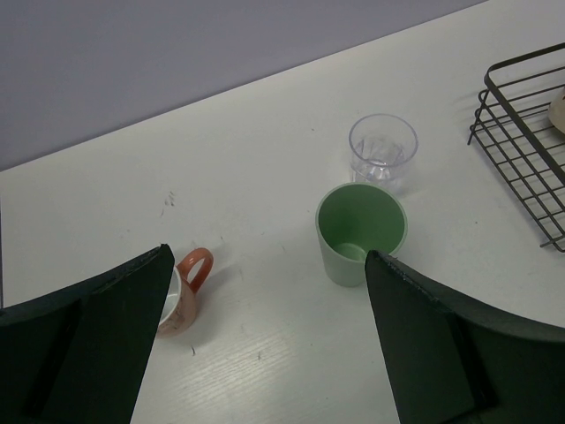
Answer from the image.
(1) does the table at pixel (266, 169) exceed 0.3 metres in distance from the camera
Answer yes or no.
Solution: yes
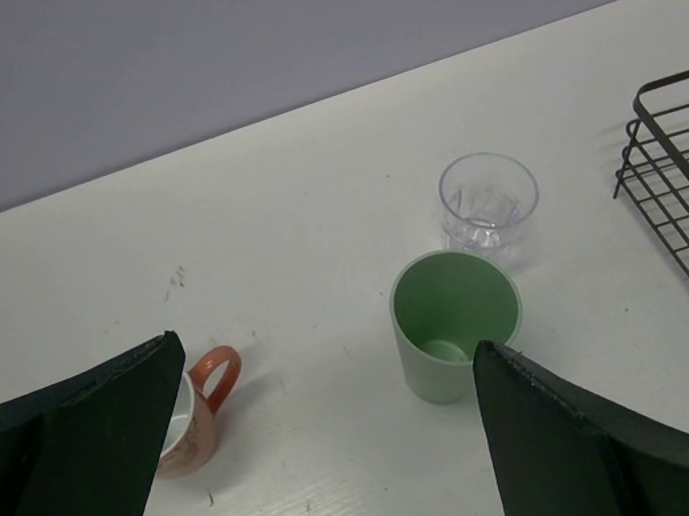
(2) does the pinkish mug at pixel (195, 416) exceed 0.2 metres in distance from the camera
Answer yes or no.
Solution: yes
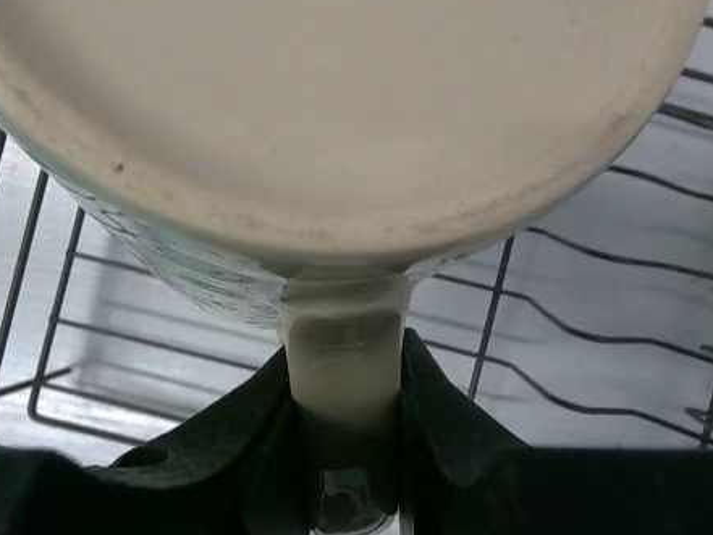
(3) does the rack at pixel (561, 362) exceed 0.61 metres in distance from the camera
Answer yes or no.
Solution: no
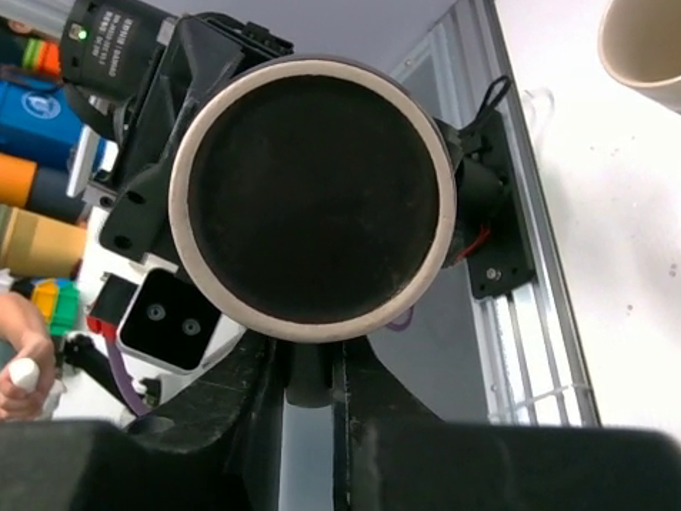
(4) does the spot at pixel (648, 300) exceed 0.6 metres in distance from the camera
Answer yes or no.
Solution: no
